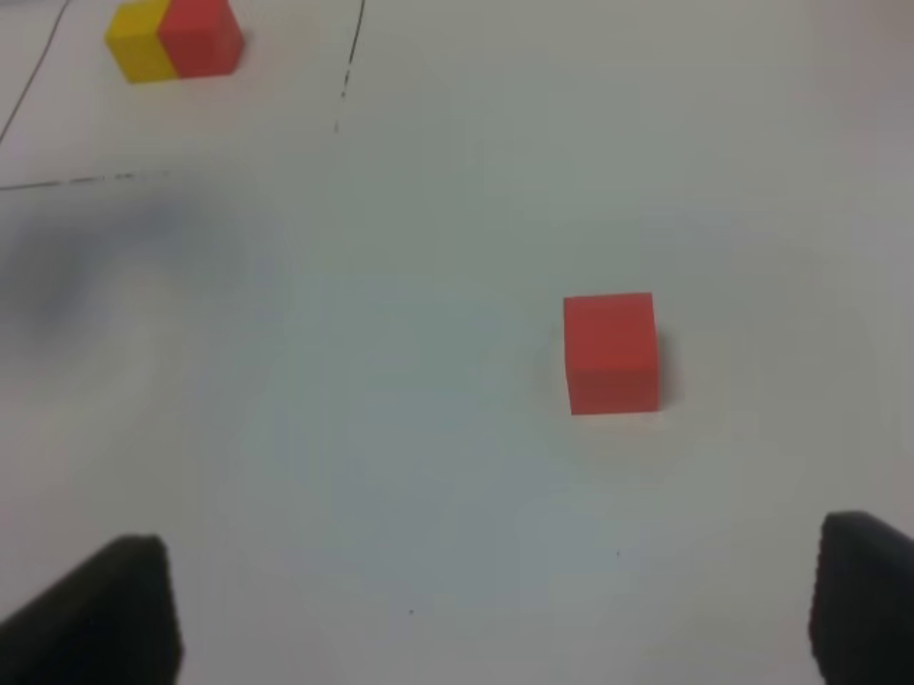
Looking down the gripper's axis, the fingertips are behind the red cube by 213 mm.
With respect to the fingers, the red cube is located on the right.
